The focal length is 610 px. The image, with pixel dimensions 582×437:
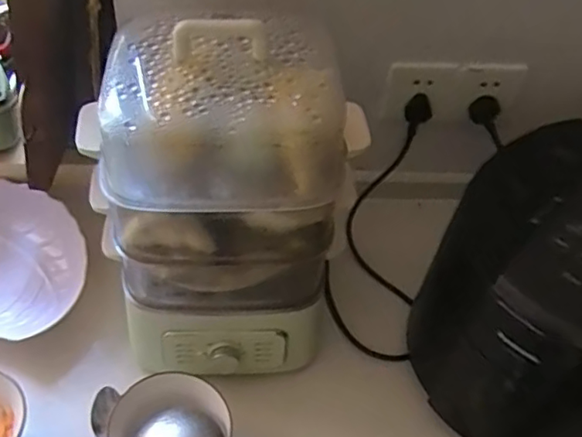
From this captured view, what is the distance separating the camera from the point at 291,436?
642 mm

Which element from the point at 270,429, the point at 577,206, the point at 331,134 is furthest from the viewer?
the point at 270,429

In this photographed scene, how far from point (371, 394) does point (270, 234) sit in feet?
0.77

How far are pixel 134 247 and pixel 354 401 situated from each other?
0.30 metres

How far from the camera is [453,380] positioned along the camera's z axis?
59.3 cm

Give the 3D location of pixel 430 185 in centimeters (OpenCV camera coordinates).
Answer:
(19.5, -4.6, 88.9)

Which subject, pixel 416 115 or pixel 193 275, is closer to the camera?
pixel 193 275

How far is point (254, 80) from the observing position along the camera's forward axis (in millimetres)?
516

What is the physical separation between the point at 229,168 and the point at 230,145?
27mm

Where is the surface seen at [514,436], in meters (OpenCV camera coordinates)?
(0.222, 0.219, 0.616)

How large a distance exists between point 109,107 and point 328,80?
18.7 cm

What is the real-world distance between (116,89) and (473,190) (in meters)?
0.36

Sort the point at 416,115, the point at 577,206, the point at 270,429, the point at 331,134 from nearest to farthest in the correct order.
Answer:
the point at 331,134 → the point at 577,206 → the point at 270,429 → the point at 416,115

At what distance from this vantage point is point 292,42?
567 mm

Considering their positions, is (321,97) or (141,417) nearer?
(321,97)

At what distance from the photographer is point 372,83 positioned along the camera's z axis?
2.555ft

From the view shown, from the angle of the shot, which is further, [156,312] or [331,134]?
[156,312]

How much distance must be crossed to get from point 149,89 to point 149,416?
31.5 cm

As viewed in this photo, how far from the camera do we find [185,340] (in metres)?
0.64

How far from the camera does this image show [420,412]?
66.3 cm

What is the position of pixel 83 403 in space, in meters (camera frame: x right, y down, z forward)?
(-0.234, 0.207, 0.651)

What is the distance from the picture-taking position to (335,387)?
0.68 metres

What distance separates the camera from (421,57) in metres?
0.78
